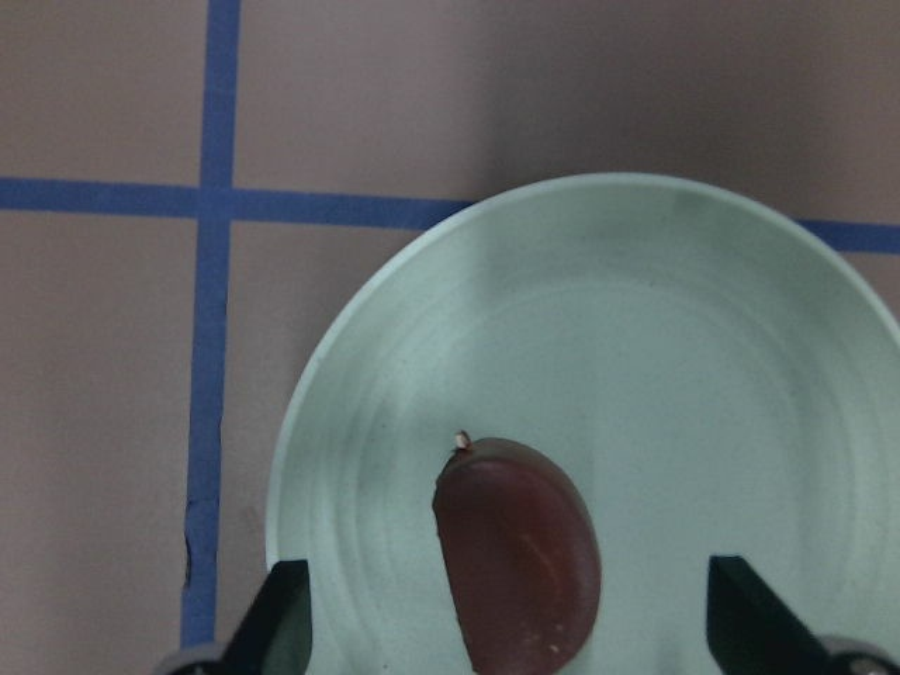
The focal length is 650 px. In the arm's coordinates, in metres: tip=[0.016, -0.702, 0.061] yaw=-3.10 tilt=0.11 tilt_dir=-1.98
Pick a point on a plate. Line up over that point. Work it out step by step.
Plate: at (648, 329)
Where the gripper would land: (501, 566)
Error right in the image ≈ 0.053 m
Error up in the image ≈ 0.060 m
Image right, in the arm's axes = (cos(yaw), sin(yaw)) = (cos(-3.10), sin(-3.10)) = (-0.999, -0.042)
Image up, in the arm's axes = (-sin(yaw), cos(yaw)) = (0.042, -0.999)
Move = error right × image right + error up × image up = 0.053 × (-0.999, -0.042) + 0.060 × (0.042, -0.999) = (-0.050, -0.062) m
Goal = tip + move = (0.016, -0.702) + (-0.050, -0.062) = (-0.034, -0.764) m
Distance to move = √((-0.050)² + (-0.062)²) = 0.080 m
Lined up already (within 0.02 m)? 0.080 ≥ 0.02, so no
